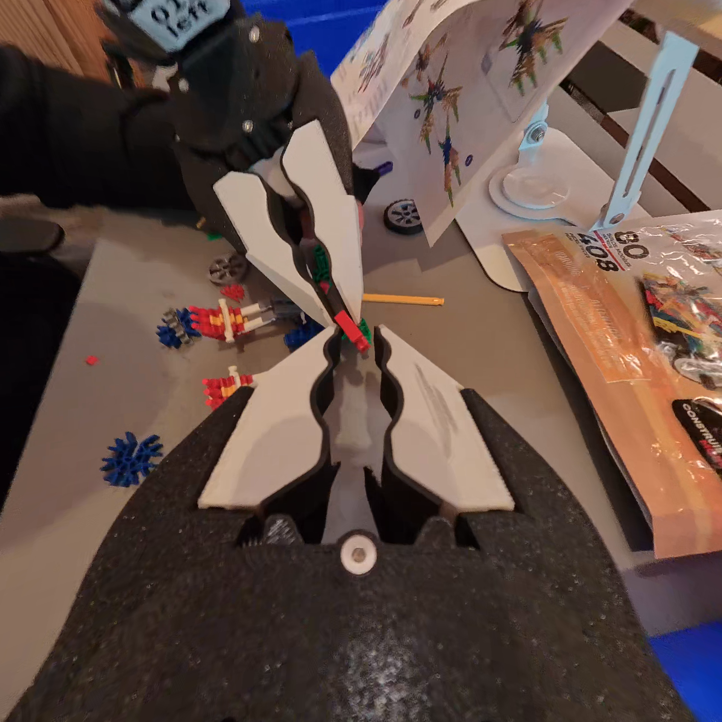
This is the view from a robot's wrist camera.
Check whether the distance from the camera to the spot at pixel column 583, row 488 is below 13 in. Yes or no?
yes
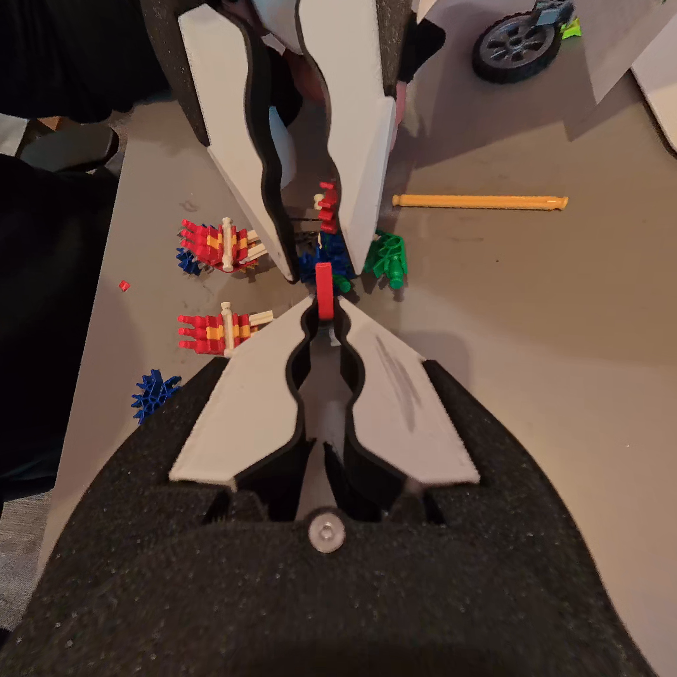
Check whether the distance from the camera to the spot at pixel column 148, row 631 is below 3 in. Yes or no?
yes
